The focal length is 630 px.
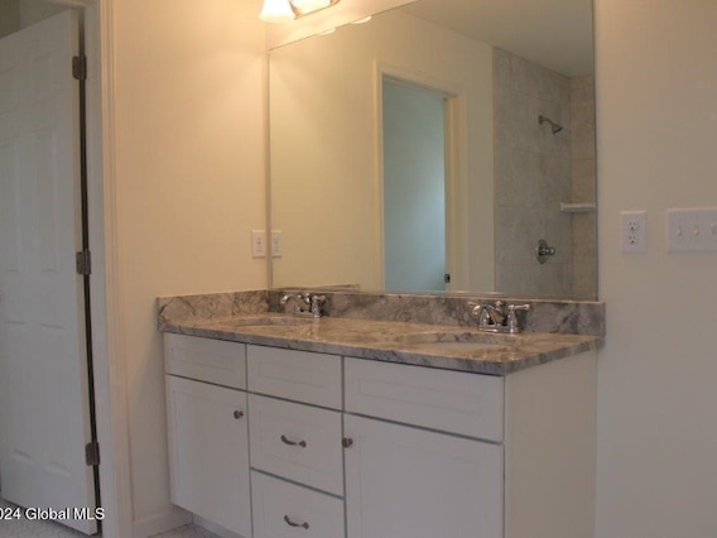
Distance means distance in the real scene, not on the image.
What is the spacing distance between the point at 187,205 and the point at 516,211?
1240 mm

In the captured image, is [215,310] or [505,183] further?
[215,310]

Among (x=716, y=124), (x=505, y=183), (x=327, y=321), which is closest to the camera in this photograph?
(x=716, y=124)

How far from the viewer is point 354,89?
2505mm

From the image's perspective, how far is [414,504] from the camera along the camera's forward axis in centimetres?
158

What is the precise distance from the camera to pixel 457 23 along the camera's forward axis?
2134 mm

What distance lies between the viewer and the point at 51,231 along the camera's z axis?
2.37 meters

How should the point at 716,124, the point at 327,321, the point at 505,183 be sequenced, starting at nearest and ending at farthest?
the point at 716,124, the point at 505,183, the point at 327,321

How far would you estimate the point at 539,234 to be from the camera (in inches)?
76.5

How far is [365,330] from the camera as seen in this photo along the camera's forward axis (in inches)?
81.4

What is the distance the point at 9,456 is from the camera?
8.75ft

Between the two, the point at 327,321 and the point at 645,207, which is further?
the point at 327,321

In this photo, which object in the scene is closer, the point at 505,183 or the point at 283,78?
the point at 505,183

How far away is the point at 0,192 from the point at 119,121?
2.50 feet

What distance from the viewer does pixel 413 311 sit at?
87.8 inches

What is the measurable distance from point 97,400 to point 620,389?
1758 mm

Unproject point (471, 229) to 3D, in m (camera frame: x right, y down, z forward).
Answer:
(0.38, -0.14, 2.13)

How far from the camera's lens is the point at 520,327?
1.93m

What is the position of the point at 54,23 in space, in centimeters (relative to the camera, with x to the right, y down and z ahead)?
(-110, -89, 231)

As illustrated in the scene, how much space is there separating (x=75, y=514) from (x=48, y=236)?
1037 millimetres

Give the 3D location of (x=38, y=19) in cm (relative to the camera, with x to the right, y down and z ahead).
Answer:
(-138, -107, 274)

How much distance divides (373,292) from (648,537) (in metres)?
1.20

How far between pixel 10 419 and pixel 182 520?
2.87ft
